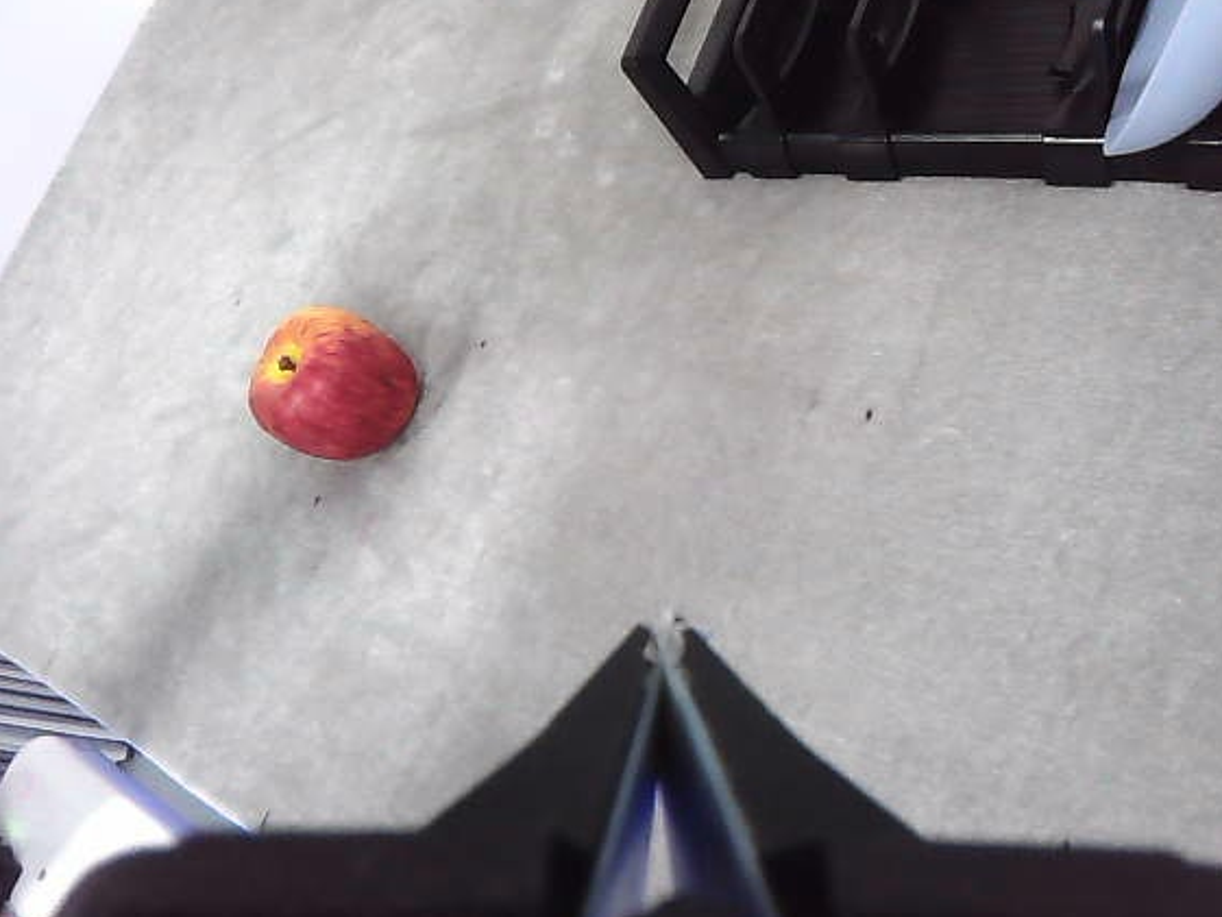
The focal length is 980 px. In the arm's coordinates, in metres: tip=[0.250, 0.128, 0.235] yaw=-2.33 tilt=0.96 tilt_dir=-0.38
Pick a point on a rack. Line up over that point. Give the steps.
Rack: pixel (942, 68)
Going straight down, the gripper lands at: (997, 843)
Gap right in the picture ≈ 0.024 m, after correcting for the viewing angle (in raw pixels, the point is left of the landing spot)
Gap up in the picture ≈ 0.307 m
Picture right, in the arm's axes = (cos(yaw), sin(yaw)) = (cos(-2.33), sin(-2.33)) = (-0.688, -0.725)
Picture up, in the arm's axes = (-sin(yaw), cos(yaw)) = (0.725, -0.688)
Move = gap right × picture right + gap up × picture up = 0.024 × (-0.688, -0.725) + 0.307 × (0.725, -0.688) = (0.206, -0.229) m
Goal = tip + move = (0.250, 0.128) + (0.206, -0.229) = (0.456, -0.101) m
Distance to move = √(0.206² + (-0.229)²) = 0.308 m
Lined up before moving (within 0.02 m)? 0.308 ≥ 0.02, so no
